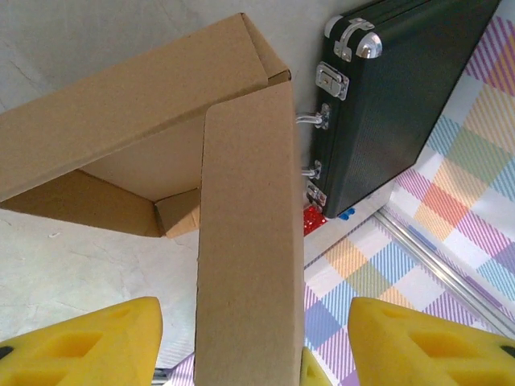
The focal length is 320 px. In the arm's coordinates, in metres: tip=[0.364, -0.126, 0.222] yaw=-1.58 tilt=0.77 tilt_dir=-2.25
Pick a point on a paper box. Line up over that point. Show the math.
Paper box: at (161, 104)
Where the gripper would land: (230, 279)
Offset right in the image ~ 0.018 m (measured parallel to the ground, though from here the point appears left of the landing spot)
Offset up in the image ~ 0.015 m
Image right, in the arm's axes = (cos(yaw), sin(yaw)) = (cos(-1.58), sin(-1.58)) = (-0.009, -1.000)
Image up, in the arm's axes = (-sin(yaw), cos(yaw)) = (1.000, -0.009)
Move = offset right * image right + offset up * image up = 0.018 * (-0.009, -1.000) + 0.015 * (1.000, -0.009) = (0.015, -0.018) m
Goal = tip + move = (0.364, -0.126) + (0.015, -0.018) = (0.379, -0.144) m
Distance to move = sqrt(0.015**2 + (-0.018)**2) = 0.023 m
Lined up already (within 0.02 m)? 0.023 >= 0.02, so no
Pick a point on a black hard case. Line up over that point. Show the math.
Black hard case: at (402, 97)
Where the gripper would land: (230, 279)
Offset right in the image ~ 0.299 m
Offset up in the image ~ -0.115 m (measured parallel to the ground, though from here the point appears above the landing spot)
Image right, in the arm's axes = (cos(yaw), sin(yaw)) = (cos(-1.58), sin(-1.58)) = (-0.009, -1.000)
Image up, in the arm's axes = (-sin(yaw), cos(yaw)) = (1.000, -0.009)
Move = offset right * image right + offset up * image up = 0.299 * (-0.009, -1.000) + (-0.115) * (1.000, -0.009) = (-0.118, -0.298) m
Goal = tip + move = (0.364, -0.126) + (-0.118, -0.298) = (0.246, -0.424) m
Distance to move = sqrt((-0.118)**2 + (-0.298)**2) = 0.321 m
Lined up already (within 0.02 m)? 0.321 >= 0.02, so no
